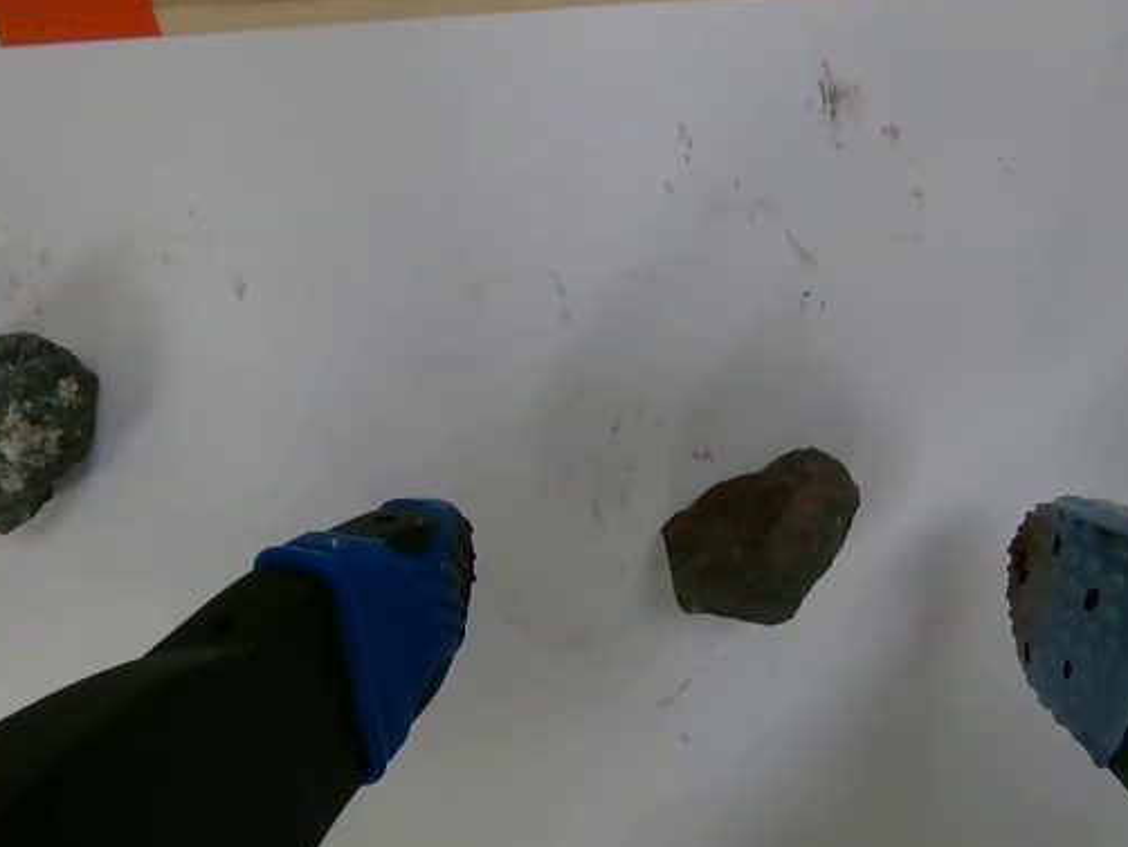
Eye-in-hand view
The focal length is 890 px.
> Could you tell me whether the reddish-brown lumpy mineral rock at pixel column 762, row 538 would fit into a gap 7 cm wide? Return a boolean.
true
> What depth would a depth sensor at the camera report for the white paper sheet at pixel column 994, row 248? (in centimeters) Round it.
It's about 12 cm away.
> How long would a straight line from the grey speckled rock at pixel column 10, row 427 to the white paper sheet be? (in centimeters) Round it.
~13 cm
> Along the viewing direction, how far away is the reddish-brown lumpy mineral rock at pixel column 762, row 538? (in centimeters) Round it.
Depth: 12 cm.
